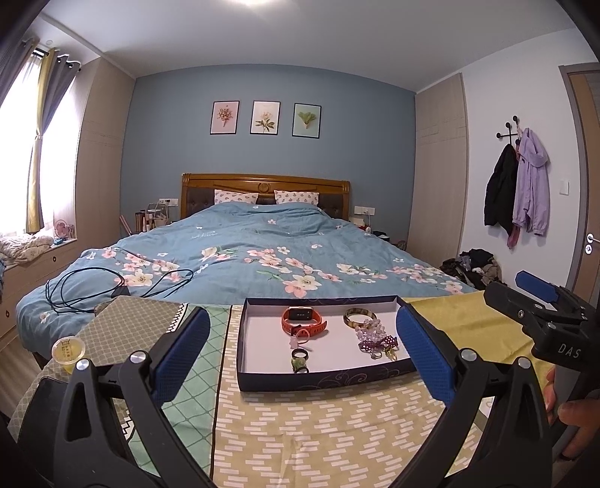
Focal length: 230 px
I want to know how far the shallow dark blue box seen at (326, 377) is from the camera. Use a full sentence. In camera coordinates, the shallow dark blue box seen at (326, 377) has a depth of 0.23 m.
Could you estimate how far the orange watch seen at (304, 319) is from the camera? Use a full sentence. From the lens, the orange watch seen at (304, 319) is about 0.38 m away.
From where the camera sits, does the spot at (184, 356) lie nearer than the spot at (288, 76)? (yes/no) yes
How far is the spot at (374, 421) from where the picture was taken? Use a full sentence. The distance between the camera and the spot at (374, 421) comes out to 0.18 m.
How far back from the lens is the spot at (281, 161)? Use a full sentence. In camera coordinates, the spot at (281, 161) has a depth of 2.34 m.
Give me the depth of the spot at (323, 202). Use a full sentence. Looking through the camera, the spot at (323, 202) is about 2.36 m away.
